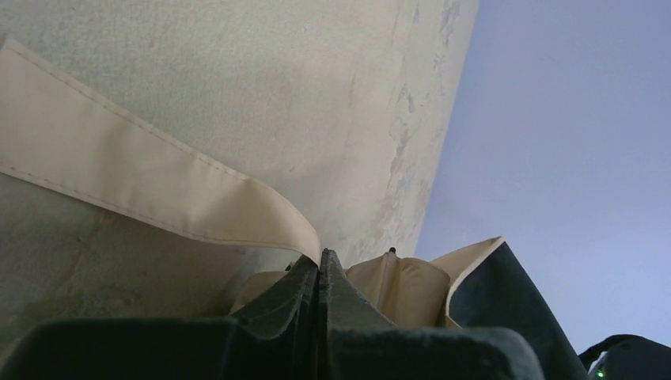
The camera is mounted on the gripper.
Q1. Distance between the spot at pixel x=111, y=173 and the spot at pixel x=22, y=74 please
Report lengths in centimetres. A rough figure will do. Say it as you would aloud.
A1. three centimetres

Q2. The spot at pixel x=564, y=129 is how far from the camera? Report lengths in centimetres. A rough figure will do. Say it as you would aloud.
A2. fifty-eight centimetres

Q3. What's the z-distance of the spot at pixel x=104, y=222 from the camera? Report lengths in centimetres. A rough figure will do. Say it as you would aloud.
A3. eleven centimetres

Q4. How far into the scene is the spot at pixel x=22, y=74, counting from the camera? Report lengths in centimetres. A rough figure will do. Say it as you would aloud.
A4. eight centimetres

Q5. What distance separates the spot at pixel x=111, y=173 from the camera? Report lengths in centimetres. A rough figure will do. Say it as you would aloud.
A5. eleven centimetres

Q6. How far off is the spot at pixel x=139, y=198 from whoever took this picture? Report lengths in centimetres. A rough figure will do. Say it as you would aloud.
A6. twelve centimetres

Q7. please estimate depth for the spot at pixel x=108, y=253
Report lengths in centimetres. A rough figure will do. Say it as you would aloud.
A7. twelve centimetres

